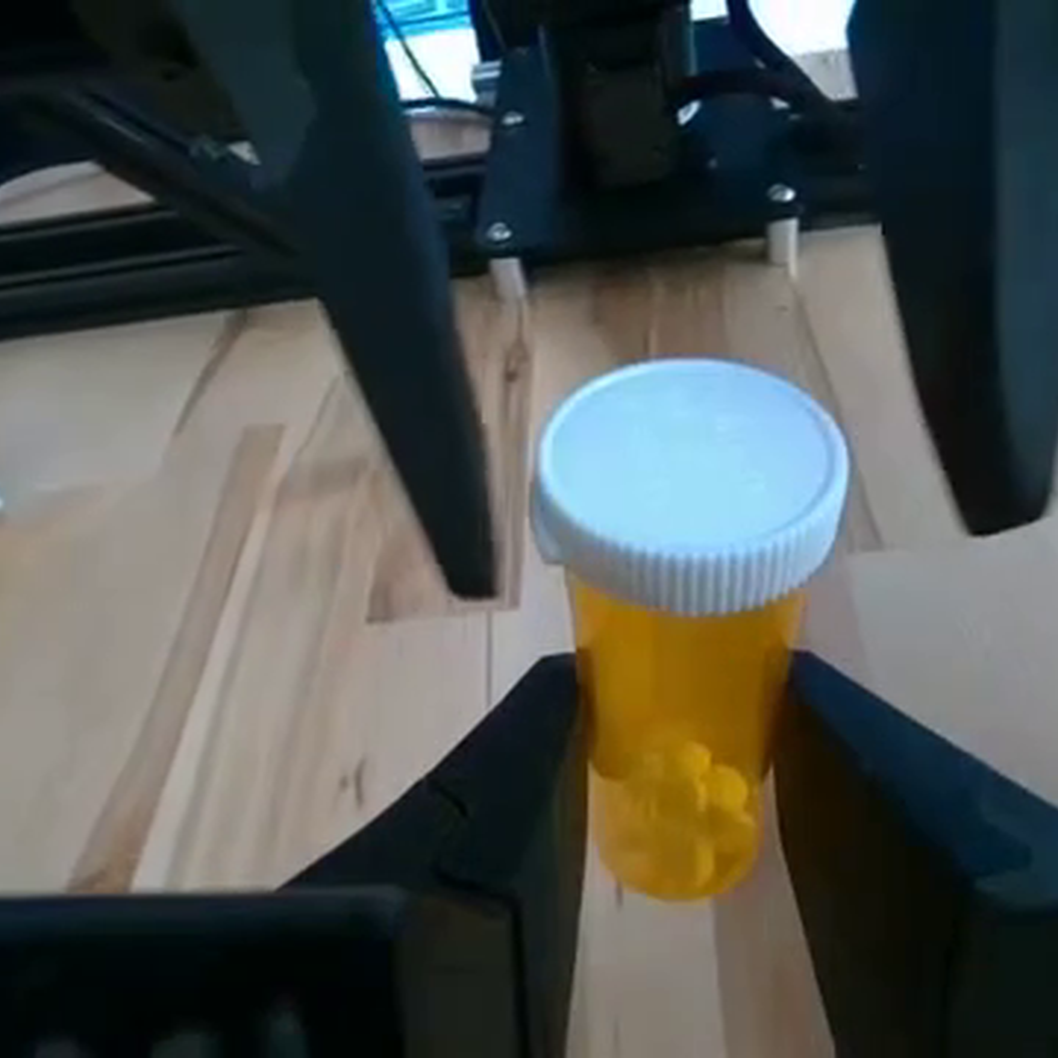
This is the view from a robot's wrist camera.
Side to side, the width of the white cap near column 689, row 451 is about 2.6 centimeters.
